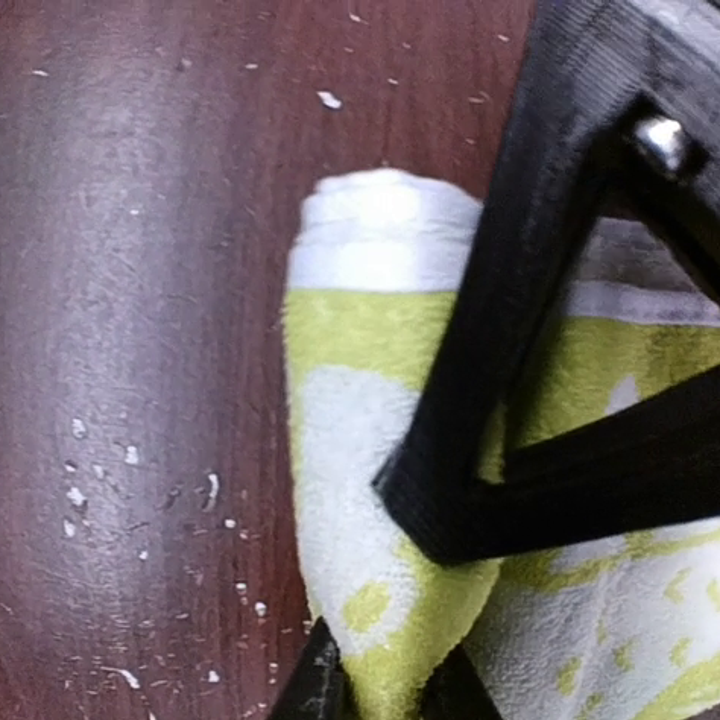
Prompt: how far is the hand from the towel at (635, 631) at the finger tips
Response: ~6.4 cm

